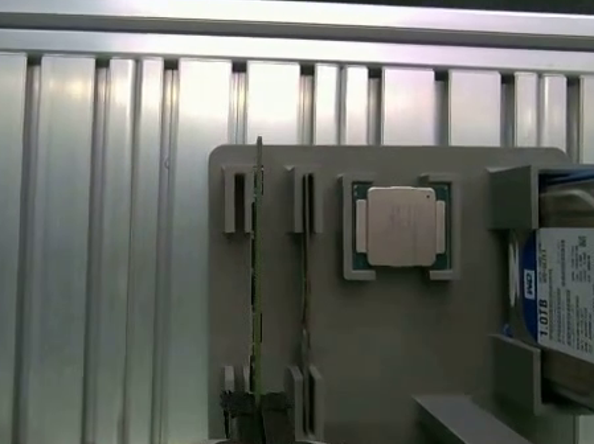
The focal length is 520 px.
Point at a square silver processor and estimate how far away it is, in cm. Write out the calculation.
Location: (404, 220)
Endpoints: (402, 188), (402, 266)
Size in pixels = 266 - 188 = 78 px
True size ≈ 4.2 cm
Distance = focal length × true size / size in pixels = 520 × 4.2 / 78 = 28.0 cm
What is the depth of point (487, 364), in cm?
29.3
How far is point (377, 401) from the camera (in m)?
0.291
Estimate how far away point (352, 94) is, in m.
0.305
